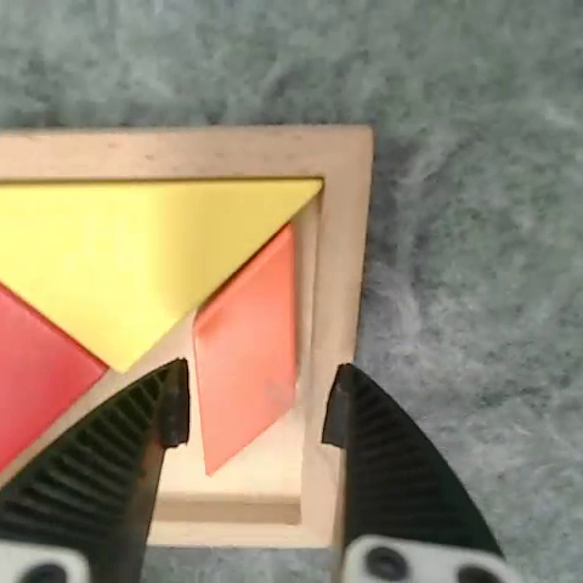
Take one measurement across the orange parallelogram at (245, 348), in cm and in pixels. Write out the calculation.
Physical size ≈ 2.4 cm
Edge pixels: (195, 350), (294, 348)
Size in pixels = √((294 − 195)² + (350 − 348)²) = 99 px
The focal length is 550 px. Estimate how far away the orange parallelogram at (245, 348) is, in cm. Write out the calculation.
Distance = focal length × physical size ÷ size in pixels = 550 × 2.4 ÷ 99 = 13.3 cm
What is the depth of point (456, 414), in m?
0.152
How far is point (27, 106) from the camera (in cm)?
12.0
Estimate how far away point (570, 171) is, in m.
0.122
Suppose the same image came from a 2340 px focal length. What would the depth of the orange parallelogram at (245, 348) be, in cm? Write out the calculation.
Distance = focal length × physical size ÷ size in pixels = 2340 × 2.4 ÷ 99 = 56.7 cm
